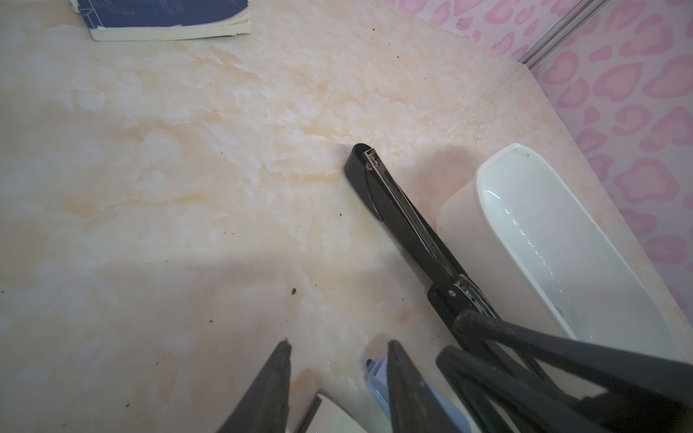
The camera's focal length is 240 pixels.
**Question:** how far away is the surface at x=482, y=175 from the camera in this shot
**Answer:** Close to 21.5 centimeters.

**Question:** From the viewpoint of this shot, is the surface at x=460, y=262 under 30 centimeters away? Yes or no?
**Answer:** Yes.

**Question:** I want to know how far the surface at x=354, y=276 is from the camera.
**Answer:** I'd estimate 19.6 centimeters.

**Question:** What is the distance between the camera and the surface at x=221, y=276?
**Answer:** 15.8 centimeters.

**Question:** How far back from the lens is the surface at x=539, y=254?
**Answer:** Estimated at 30.3 centimeters.

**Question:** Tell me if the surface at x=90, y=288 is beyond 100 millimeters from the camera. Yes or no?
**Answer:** Yes.

